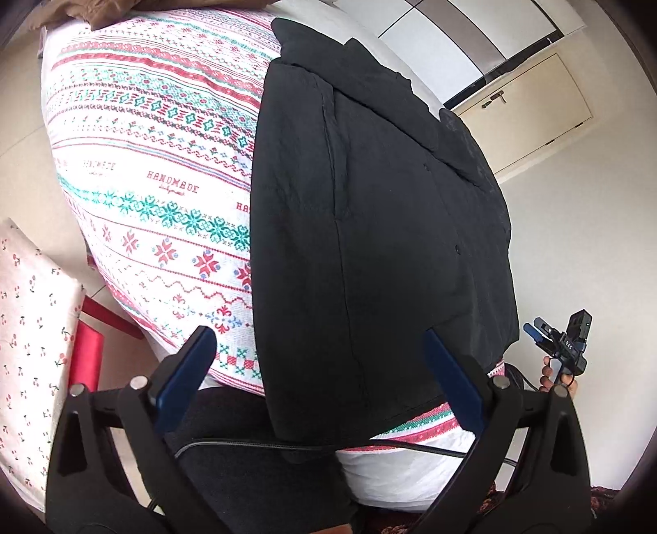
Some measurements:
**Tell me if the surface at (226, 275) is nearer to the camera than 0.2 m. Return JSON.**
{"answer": true}

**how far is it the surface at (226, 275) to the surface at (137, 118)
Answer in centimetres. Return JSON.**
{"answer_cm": 13.9}

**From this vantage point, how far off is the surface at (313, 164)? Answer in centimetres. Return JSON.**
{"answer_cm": 19.7}

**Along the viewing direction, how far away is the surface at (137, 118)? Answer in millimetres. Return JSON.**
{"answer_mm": 128}

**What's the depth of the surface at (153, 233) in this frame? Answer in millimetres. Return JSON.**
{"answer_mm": 121}

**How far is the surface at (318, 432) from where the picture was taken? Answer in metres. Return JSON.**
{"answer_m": 0.124}

